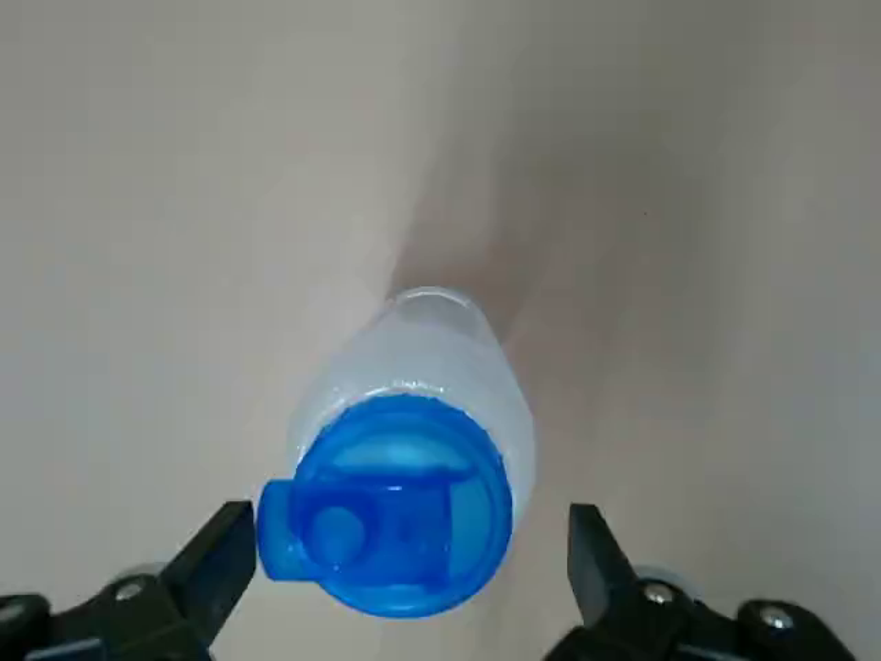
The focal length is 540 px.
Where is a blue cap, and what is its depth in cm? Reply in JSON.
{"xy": [393, 512], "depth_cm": 13.5}
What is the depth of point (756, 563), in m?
0.412
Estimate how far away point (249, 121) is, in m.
0.355
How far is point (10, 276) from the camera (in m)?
0.373
